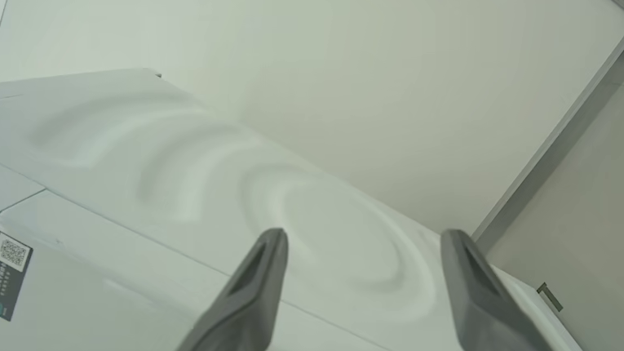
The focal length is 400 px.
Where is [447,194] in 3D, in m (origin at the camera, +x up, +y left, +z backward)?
(-0.041, -0.317, -0.926)

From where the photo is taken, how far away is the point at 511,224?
3.186 ft

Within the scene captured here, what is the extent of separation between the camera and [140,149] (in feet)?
1.434

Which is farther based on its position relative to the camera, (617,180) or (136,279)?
(617,180)

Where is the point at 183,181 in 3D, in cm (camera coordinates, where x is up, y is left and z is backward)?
(-0.7, 12.9, -41.8)

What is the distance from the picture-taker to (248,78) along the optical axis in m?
0.893

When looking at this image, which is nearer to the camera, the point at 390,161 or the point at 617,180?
the point at 617,180

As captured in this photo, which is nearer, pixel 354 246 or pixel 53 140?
pixel 53 140

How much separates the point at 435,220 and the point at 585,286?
0.356 meters

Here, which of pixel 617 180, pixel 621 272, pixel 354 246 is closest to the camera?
pixel 354 246

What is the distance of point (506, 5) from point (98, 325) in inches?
35.08

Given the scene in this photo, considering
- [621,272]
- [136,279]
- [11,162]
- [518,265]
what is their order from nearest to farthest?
[136,279]
[11,162]
[621,272]
[518,265]

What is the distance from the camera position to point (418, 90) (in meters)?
0.876

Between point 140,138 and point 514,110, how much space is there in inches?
29.83

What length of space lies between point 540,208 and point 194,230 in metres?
0.837

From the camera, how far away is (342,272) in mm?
412

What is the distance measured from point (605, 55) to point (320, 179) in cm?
68.4

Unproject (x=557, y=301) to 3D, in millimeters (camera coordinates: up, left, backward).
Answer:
(-233, -462, -693)

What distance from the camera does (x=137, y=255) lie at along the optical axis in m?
0.283

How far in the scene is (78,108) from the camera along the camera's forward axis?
1.509 ft

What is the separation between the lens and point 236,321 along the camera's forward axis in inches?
3.10

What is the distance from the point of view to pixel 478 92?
869 mm

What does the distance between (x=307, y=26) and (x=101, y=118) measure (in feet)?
1.682
